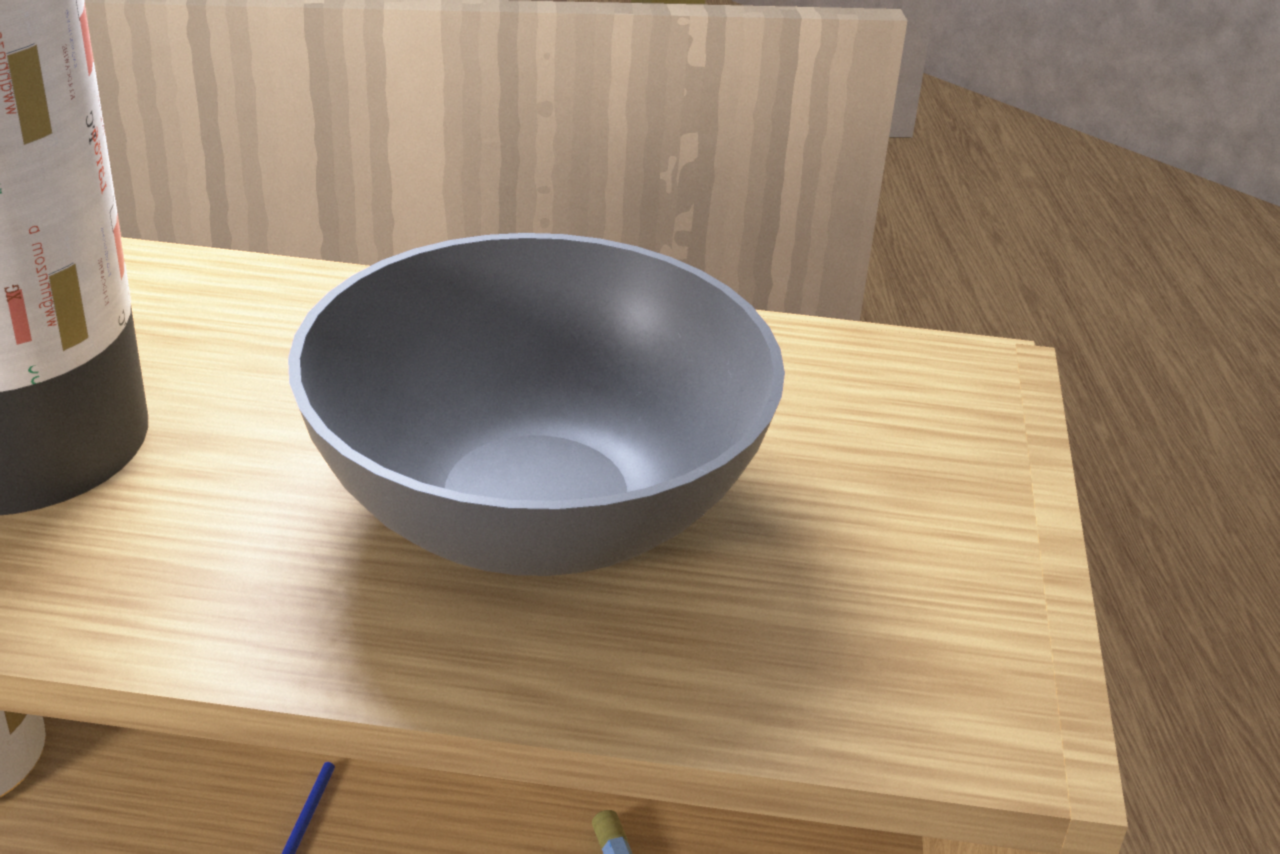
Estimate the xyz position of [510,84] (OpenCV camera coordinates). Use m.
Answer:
(-0.084, -0.221, 1.028)

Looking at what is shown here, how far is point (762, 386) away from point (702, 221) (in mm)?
683

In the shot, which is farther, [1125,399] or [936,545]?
[1125,399]

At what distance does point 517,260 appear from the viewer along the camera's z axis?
0.47 metres

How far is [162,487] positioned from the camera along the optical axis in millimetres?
447

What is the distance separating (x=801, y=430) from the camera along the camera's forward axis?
0.48m

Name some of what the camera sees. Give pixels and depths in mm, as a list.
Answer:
- bowl (535, 397): 477 mm

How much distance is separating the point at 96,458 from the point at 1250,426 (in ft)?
9.02

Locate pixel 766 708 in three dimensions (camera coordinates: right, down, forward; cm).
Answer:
(3.1, 6.9, 39.0)

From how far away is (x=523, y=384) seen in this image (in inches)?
18.80

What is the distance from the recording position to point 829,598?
424 millimetres

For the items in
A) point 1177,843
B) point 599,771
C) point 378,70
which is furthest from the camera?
point 1177,843

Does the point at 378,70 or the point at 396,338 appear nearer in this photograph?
the point at 396,338

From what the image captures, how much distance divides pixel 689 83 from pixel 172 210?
35.4 centimetres

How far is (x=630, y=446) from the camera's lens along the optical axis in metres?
0.47

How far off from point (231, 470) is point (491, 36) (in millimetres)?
612

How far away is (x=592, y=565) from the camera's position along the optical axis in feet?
1.31

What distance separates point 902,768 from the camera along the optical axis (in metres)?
0.38
